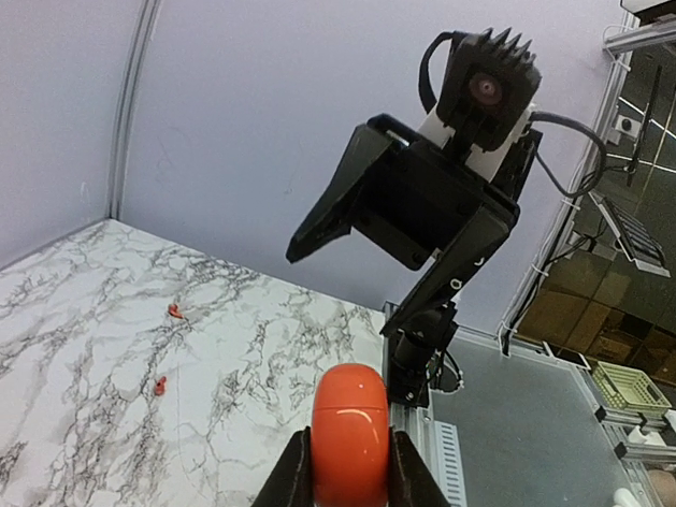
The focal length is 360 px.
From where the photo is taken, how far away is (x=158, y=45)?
2.230 feet

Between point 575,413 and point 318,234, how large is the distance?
28.85 inches

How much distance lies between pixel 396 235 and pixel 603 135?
678 mm

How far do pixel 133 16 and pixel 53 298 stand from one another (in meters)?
0.63

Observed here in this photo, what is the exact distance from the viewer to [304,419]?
44.0cm

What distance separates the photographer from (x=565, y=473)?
0.43 m

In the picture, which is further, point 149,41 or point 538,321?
point 538,321

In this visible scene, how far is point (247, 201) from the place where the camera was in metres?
0.78

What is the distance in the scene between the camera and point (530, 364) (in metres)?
0.72

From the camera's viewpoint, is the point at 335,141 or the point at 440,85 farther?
the point at 335,141

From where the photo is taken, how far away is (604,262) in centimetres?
230.0

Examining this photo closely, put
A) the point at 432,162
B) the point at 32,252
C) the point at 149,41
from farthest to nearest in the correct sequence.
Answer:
the point at 149,41, the point at 32,252, the point at 432,162

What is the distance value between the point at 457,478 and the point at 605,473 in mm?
324

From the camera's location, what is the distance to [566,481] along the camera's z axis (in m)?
0.41

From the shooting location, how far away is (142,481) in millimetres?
286

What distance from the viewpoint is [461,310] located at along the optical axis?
2.585ft

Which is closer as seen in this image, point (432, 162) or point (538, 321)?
point (432, 162)

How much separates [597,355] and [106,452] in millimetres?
3491

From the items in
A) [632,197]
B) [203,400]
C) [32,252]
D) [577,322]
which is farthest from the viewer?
[577,322]

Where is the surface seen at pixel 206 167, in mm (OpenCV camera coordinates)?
(-295, -194, 765)

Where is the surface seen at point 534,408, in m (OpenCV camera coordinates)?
(0.373, 0.295, 0.577)

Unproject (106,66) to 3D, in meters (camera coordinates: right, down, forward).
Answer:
(-0.509, -0.411, 0.613)

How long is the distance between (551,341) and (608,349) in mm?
659
